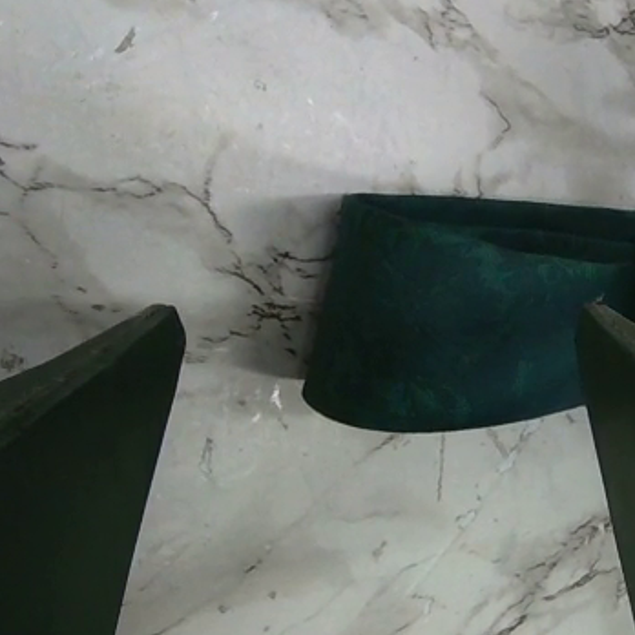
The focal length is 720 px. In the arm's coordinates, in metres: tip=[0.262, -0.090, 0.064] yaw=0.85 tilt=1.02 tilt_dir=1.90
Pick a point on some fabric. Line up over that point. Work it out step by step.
Fabric: at (455, 296)
Going straight down, the gripper lands at: (259, 296)
Gap right in the image ≈ 0.033 m
Gap up in the image ≈ 0.001 m
Image right, in the arm's axes = (cos(yaw), sin(yaw)) = (cos(0.85), sin(0.85)) = (0.660, 0.751)
Image up, in the arm's axes = (-sin(yaw), cos(yaw)) = (-0.751, 0.660)
Move = gap right × image right + gap up × image up = 0.033 × (0.660, 0.751) + 0.001 × (-0.751, 0.660) = (0.021, 0.025) m
Goal = tip + move = (0.262, -0.090) + (0.021, 0.025) = (0.283, -0.065) m
Distance to move = √(0.021² + 0.025²) = 0.033 m
Lined up before the move (within 0.02 m)? 0.033 ≥ 0.02, so no
